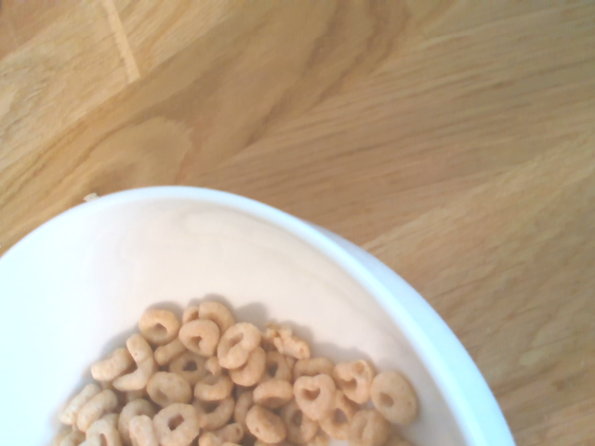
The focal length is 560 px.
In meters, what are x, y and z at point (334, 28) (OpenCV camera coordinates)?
(0.012, -0.066, 0.195)

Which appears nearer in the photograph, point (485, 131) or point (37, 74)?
point (485, 131)

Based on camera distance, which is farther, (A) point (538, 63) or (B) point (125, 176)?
(B) point (125, 176)

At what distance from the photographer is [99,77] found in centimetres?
22.8

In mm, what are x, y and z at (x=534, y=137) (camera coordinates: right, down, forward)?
(68, -24, 166)

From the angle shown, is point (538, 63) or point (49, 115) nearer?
point (538, 63)

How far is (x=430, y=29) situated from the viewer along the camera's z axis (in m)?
0.183

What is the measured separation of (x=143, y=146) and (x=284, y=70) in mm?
62

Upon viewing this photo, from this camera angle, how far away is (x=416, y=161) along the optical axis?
0.177 meters

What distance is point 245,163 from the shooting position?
199 millimetres

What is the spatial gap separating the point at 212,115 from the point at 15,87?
9.7 centimetres

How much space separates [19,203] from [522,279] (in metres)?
0.193

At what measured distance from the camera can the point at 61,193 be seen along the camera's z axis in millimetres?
226

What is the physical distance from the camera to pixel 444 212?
0.562ft

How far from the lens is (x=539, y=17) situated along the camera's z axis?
6.74 inches

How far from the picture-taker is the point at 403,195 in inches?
6.96

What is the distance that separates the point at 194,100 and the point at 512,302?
130 mm
